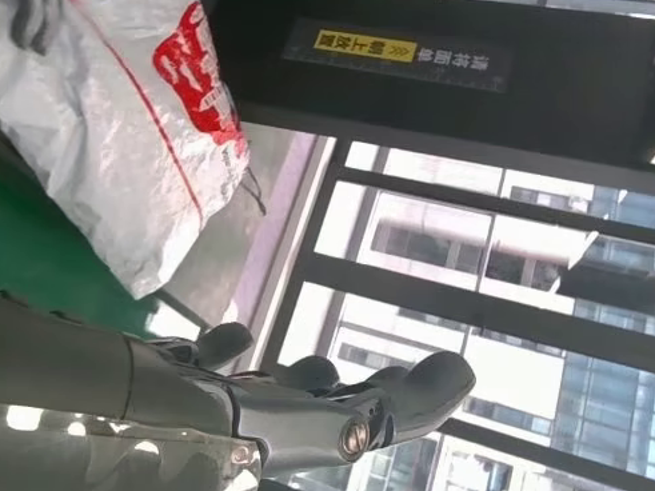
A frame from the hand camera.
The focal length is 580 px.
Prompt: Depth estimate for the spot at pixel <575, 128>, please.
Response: About 45.0 cm from the camera.

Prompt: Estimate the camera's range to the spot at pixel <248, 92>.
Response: The camera is 51.2 cm from the spot at pixel <248, 92>.

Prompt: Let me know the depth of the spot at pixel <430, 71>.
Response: Approximately 49.0 cm.

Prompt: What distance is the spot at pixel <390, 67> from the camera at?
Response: 49.8 cm from the camera.

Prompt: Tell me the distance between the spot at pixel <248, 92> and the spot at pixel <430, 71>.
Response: I get 16.1 cm.

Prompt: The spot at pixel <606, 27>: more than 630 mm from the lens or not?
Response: nope

